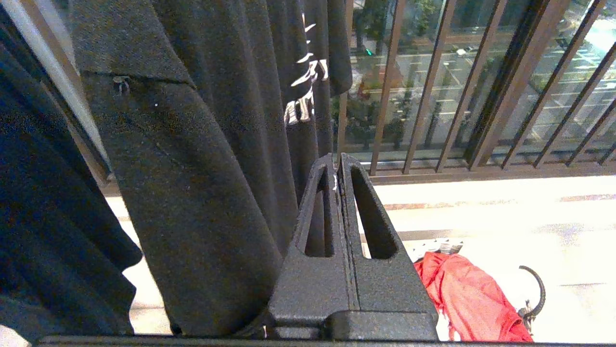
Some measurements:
depth order point (x=375, y=65) vs point (x=572, y=248) - farther:
point (x=572, y=248)
distance camera to point (x=576, y=294):
4 ft
distance from camera to point (x=441, y=127):
4 ft
